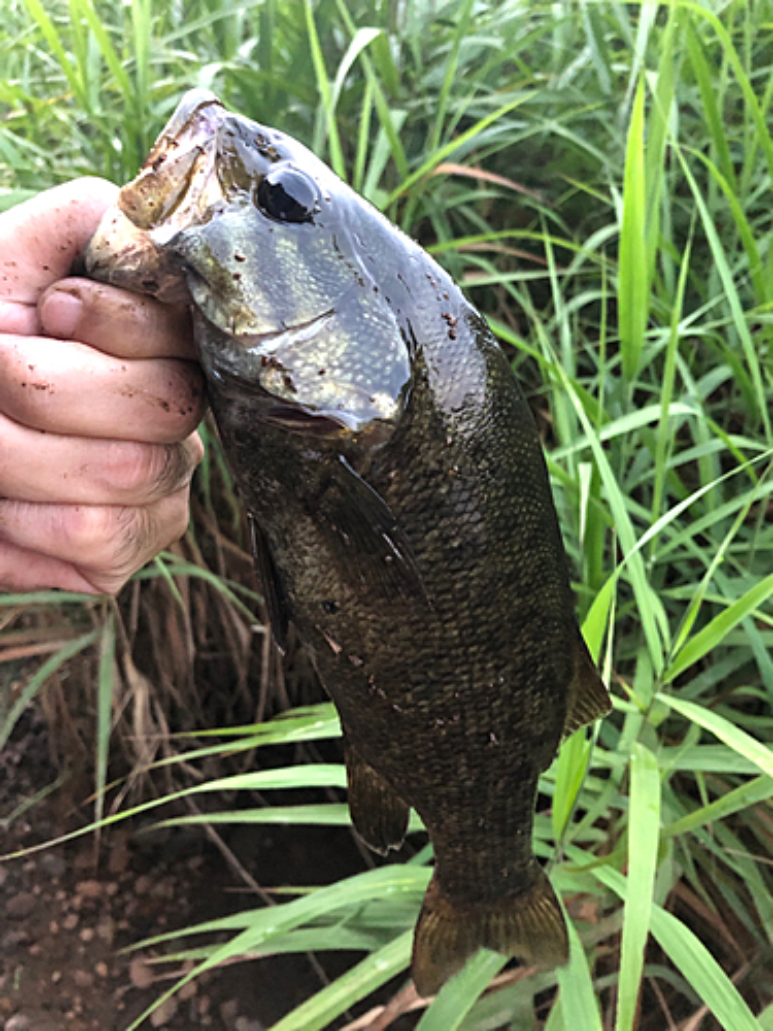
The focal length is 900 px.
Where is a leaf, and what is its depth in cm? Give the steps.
Position in the image: (633, 246)
Endpoints: (631, 382), (640, 79)
Span in the image = sqrt((640 - 631)^2 + (382 - 79)^2) = 303 px
Physical span ≈ 16.0 cm
Depth = focal length * physical span / span in the image = 900 * 16.0 / 303 = 47.5 cm
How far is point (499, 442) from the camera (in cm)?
34.0
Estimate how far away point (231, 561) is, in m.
0.664
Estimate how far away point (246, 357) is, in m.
0.309
